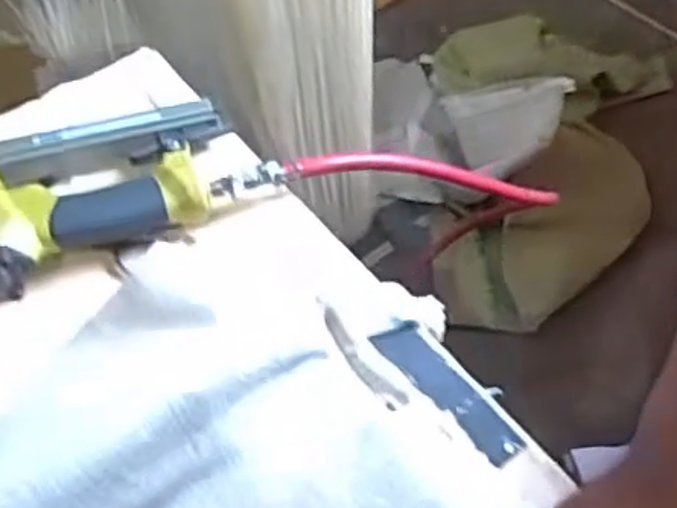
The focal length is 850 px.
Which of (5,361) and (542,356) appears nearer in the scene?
(5,361)

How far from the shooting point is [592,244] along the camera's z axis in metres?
1.19

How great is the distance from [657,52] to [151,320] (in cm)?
128.9

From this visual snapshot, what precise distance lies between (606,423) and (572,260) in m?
0.26

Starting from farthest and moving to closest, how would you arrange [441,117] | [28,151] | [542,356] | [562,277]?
1. [441,117]
2. [562,277]
3. [542,356]
4. [28,151]

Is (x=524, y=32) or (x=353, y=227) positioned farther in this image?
(x=524, y=32)

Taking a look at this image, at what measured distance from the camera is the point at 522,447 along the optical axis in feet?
1.70

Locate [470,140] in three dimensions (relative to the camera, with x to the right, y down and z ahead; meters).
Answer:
(0.187, -0.160, 1.207)

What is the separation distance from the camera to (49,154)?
616 mm

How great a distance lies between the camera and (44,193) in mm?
583

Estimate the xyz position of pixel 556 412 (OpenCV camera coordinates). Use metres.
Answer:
(0.265, 0.193, 1.029)

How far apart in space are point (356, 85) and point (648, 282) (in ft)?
1.80

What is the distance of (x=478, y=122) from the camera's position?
1.20 meters

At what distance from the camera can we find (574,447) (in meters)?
1.03

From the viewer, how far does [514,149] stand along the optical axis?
110.8 centimetres

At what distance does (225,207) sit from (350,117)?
27.7cm

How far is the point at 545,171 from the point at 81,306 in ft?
2.67

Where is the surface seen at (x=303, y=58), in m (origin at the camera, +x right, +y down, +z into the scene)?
(-0.033, -0.186, 0.817)

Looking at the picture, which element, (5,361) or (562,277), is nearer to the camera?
(5,361)

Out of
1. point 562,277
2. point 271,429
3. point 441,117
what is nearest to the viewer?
point 271,429

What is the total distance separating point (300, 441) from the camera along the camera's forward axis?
47.2 centimetres

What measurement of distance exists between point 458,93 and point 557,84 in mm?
175

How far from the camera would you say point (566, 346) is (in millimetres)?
1102
